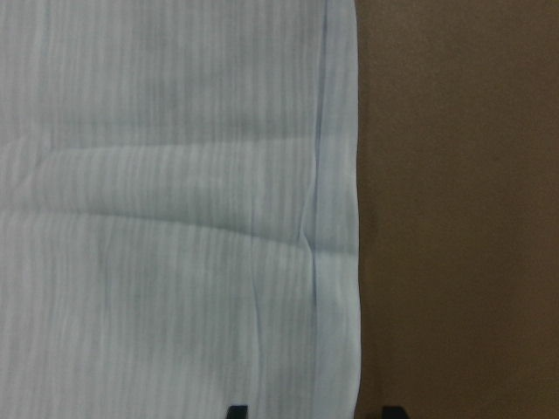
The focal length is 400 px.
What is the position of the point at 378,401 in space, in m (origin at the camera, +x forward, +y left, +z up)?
(0.156, -0.038, -0.075)

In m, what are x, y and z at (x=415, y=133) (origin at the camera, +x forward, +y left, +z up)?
(0.162, -0.054, 0.030)

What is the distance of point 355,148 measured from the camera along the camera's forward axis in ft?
0.531

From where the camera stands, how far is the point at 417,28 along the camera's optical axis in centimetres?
16.4

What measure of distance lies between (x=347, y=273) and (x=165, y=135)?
3.63 inches

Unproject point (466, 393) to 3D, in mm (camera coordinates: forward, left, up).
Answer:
(155, -72, -71)

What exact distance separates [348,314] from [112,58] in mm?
142

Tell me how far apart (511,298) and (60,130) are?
0.193 m

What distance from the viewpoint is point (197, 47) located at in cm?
16.7

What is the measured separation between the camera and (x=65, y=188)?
0.538 ft

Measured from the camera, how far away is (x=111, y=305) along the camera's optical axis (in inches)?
6.34

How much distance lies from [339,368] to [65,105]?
0.503 ft

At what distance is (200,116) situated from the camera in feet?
0.541

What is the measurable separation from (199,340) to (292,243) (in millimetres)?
53

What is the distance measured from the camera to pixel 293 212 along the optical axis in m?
0.161

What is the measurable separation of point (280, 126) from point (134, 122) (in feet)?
0.198

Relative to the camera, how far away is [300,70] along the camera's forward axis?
0.165m

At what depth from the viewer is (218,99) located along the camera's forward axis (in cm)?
16.5
